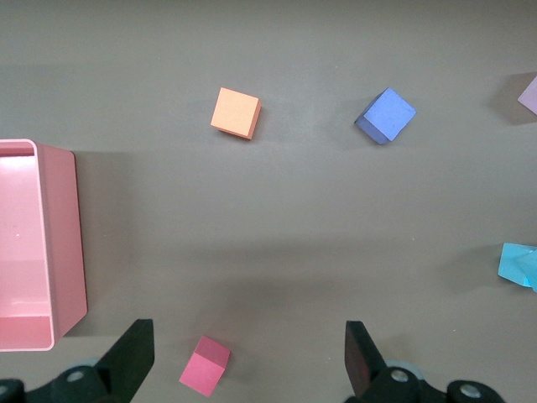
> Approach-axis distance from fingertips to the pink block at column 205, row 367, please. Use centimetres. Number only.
35.4
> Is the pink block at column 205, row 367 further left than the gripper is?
Yes
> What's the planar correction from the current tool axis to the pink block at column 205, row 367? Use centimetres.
9.9 to the left; 24.0 down
